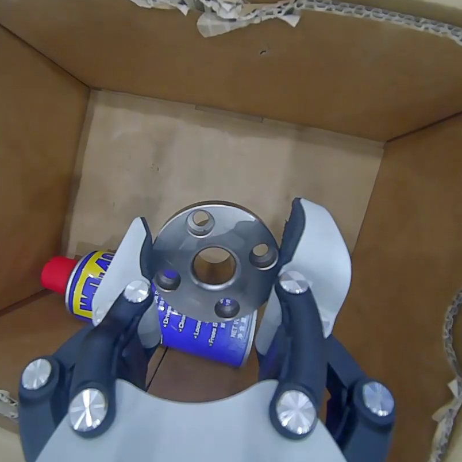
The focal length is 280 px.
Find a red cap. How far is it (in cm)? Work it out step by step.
Location: (56, 273)
Edge pixels: (50, 290), (63, 256)
Size in the image = sqrt((63 - 50)^2 + (290 - 256)^2) = 36 px
Physical size ≈ 3.2 cm
Distance = focal length * physical size / size in the image = 280 * 3.2 / 36 = 24.9 cm
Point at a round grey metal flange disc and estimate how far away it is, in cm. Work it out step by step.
Location: (233, 228)
Edge pixels: (215, 203), (215, 321)
Size in the image = 321 - 203 = 118 px
Physical size ≈ 5.0 cm
Distance = focal length * physical size / size in the image = 280 * 5.0 / 118 = 11.9 cm
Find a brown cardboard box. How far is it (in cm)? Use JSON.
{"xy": [61, 108], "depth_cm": 24.0}
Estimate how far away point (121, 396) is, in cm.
6.2
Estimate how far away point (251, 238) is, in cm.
10.8
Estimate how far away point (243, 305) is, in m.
0.113
